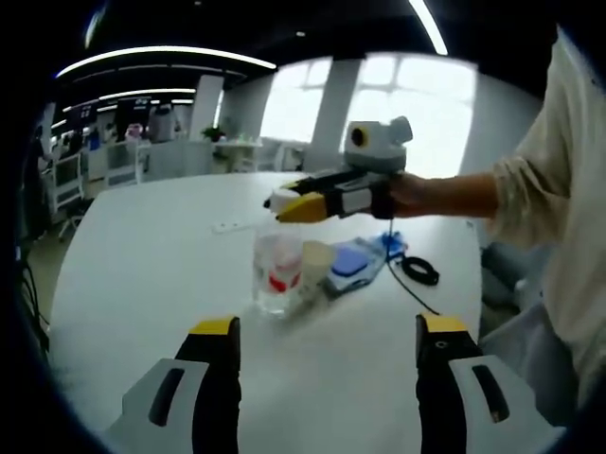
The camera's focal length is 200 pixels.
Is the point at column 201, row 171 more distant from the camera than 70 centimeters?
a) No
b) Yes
b) Yes
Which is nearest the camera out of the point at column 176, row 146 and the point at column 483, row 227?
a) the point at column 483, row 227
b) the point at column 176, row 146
b) the point at column 176, row 146
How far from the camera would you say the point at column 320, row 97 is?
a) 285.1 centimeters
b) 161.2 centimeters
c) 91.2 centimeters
a) 285.1 centimeters
